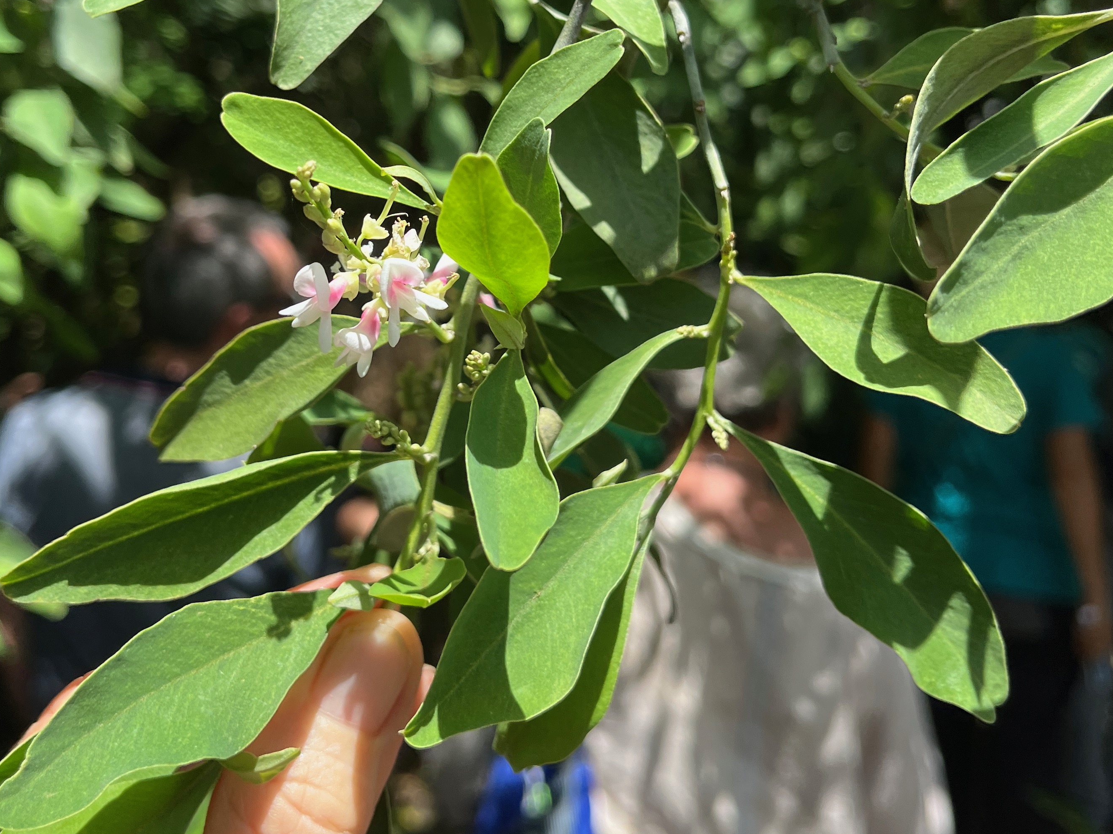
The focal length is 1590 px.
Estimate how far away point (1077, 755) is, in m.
2.414
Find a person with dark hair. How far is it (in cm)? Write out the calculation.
Location: (119, 412)
Opposite edges: (33, 711), (236, 200)
Apparent size = √((236 − 33)² + (711 − 200)²) = 550 px
Real size ≈ 67.6 cm
Depth = focal length × real size ÷ apparent size = 1590 × 67.6 ÷ 550 = 195.4 cm
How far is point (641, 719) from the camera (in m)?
1.803
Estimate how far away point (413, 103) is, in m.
1.326
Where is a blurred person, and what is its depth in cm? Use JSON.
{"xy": [1022, 582], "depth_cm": 243.3}
